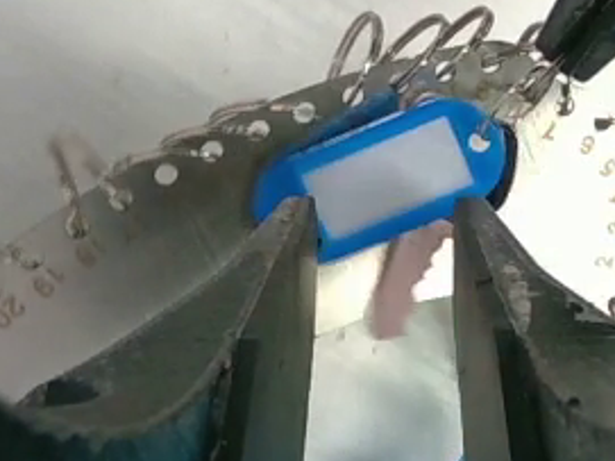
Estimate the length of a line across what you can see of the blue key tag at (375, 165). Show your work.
Physical size ≈ 2.1 cm
Opposite edges: (361, 128), (401, 232)
Size in the image = sqrt((401 - 361)^2 + (232 - 128)^2) = 111 px
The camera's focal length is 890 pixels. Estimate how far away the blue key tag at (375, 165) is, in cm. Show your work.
Distance from the camera = focal length * physical size / size in the image = 890 * 2.1 / 111 = 16.8 cm
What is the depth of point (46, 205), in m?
0.206
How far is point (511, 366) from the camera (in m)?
0.081
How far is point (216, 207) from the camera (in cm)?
18.4
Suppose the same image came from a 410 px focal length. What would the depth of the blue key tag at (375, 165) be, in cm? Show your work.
Distance from the camera = focal length * physical size / size in the image = 410 * 2.1 / 111 = 7.8 cm
